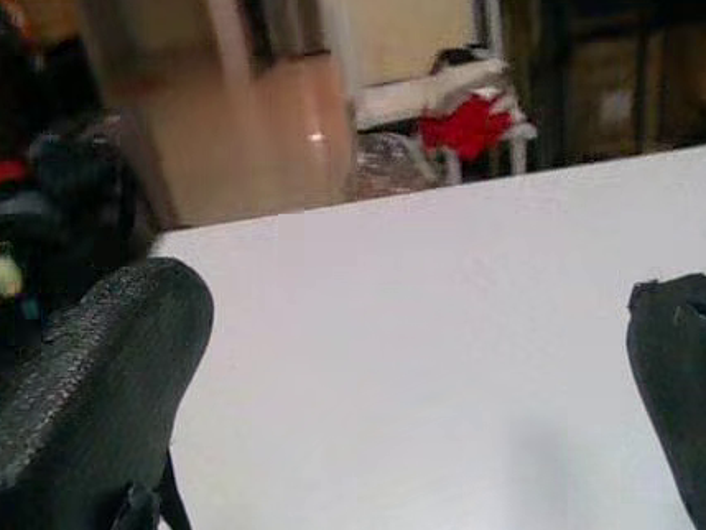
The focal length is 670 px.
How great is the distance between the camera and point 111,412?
2.82 inches

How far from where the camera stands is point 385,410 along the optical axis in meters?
0.30

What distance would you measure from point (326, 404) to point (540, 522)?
10.9cm

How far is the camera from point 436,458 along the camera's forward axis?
0.879 feet

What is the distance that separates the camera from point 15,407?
0.06 metres

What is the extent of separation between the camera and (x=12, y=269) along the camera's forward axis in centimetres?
99.1

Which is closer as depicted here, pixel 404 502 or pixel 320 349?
pixel 404 502

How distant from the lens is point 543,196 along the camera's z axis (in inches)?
17.59

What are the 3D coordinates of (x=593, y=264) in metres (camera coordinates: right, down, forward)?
(0.133, 0.000, 0.369)

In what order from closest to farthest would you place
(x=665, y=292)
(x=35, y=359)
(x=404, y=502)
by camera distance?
(x=35, y=359) < (x=665, y=292) < (x=404, y=502)

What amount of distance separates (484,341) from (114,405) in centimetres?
27.0

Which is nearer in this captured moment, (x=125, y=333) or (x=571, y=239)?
(x=125, y=333)

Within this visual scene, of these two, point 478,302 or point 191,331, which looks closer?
point 191,331

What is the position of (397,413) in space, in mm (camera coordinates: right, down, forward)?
(19, 65, 293)

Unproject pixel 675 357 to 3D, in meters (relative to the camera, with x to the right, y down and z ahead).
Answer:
(0.040, 0.011, 0.082)

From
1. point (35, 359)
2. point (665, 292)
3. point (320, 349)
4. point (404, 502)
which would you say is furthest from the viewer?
point (320, 349)

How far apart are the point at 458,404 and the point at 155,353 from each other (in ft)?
0.75

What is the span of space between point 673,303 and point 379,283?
0.992 ft

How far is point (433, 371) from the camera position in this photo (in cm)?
31.4

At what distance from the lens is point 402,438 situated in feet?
0.92

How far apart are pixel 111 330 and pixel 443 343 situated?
10.59 inches

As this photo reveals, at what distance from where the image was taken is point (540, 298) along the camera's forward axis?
35.0 cm

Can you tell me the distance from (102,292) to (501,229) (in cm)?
36.1
